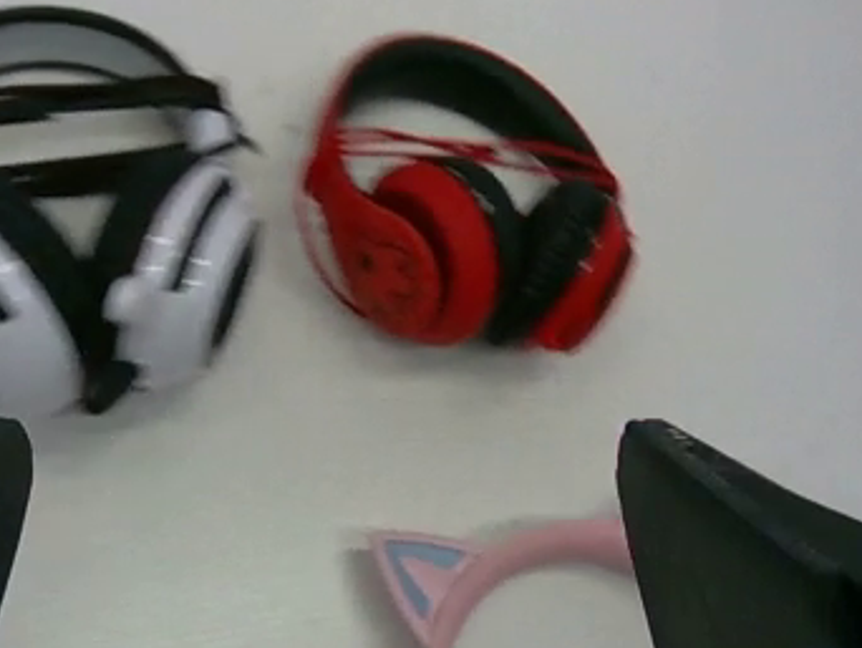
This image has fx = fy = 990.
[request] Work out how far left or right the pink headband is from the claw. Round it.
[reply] Right 4 cm.
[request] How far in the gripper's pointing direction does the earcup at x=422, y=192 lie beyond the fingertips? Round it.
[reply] About 23 cm.
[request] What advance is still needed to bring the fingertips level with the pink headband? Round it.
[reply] About 10 cm.
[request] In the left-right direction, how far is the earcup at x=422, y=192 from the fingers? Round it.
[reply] Right 3 cm.
